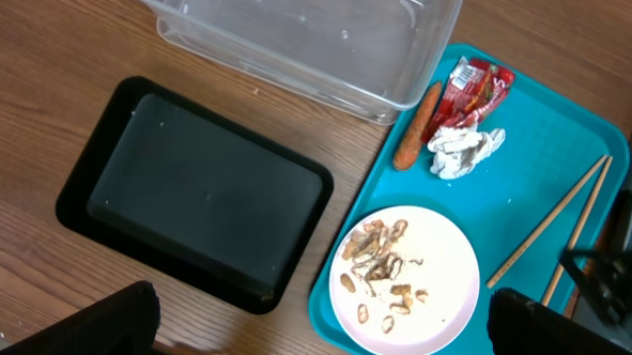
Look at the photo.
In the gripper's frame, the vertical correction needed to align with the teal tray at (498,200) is 15.3 cm down.
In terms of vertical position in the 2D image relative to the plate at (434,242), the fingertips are further down.
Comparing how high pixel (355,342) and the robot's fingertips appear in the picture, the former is lower.
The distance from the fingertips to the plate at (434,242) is 36.9 cm.
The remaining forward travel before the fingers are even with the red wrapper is 37.3 cm.
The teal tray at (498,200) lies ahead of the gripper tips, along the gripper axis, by 32.4 cm.
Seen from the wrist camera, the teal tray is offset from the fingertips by 22.8 cm right.
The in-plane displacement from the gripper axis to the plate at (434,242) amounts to 13.7 cm right and 19.1 cm down.
